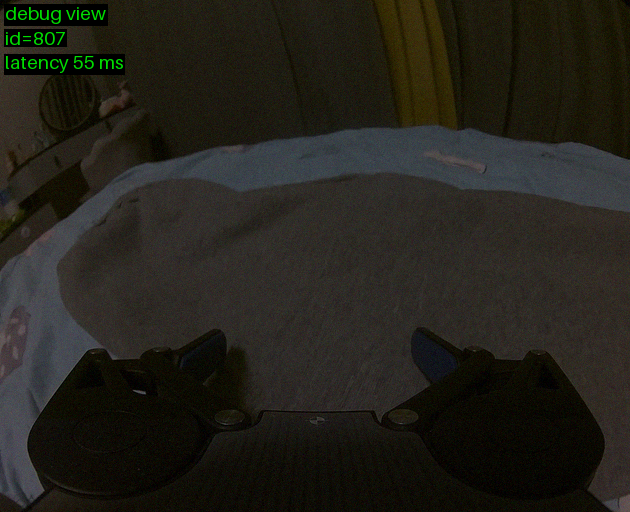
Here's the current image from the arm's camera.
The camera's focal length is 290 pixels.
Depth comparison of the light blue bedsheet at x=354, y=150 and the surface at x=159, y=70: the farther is the surface at x=159, y=70.
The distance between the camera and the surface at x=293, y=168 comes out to 36.4 cm.
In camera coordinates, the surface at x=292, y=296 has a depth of 18.3 cm.
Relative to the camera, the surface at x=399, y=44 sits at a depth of 80.5 cm.
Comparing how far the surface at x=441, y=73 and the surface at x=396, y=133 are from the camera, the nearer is the surface at x=396, y=133.
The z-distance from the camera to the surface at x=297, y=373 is 13.9 cm.
